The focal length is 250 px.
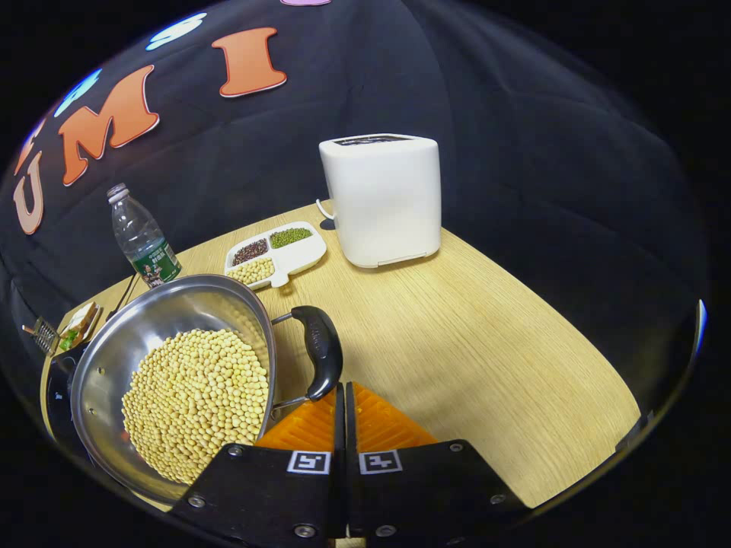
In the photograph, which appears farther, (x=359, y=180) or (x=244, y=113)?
(x=244, y=113)

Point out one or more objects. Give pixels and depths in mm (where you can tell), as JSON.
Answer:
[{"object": "steel pot", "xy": [172, 380], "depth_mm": 160}, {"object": "white appliance", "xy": [382, 202], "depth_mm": 223}, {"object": "water bottle", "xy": [142, 239]}, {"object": "black induction cooktop", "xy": [52, 392]}]

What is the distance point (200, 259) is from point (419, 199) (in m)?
0.414

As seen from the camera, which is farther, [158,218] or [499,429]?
[158,218]

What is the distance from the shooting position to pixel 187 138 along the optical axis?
35.6cm

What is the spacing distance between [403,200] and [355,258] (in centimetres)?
8.9

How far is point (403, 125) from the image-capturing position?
0.524m

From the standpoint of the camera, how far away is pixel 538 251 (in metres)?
0.524

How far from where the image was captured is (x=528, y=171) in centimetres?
43.6

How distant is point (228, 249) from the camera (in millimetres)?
404

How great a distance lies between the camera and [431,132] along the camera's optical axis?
535 mm

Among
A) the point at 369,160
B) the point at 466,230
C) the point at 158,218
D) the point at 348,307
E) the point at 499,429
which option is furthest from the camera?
the point at 466,230

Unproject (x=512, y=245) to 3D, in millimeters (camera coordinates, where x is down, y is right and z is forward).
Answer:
(-92, 414, 588)

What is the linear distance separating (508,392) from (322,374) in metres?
0.143

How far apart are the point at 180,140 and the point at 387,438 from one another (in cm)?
66.2

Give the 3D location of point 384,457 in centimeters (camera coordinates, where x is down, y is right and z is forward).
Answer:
(6.9, 0.9, 5.9)

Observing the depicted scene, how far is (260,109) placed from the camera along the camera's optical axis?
40.0 centimetres

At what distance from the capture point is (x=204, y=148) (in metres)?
0.395
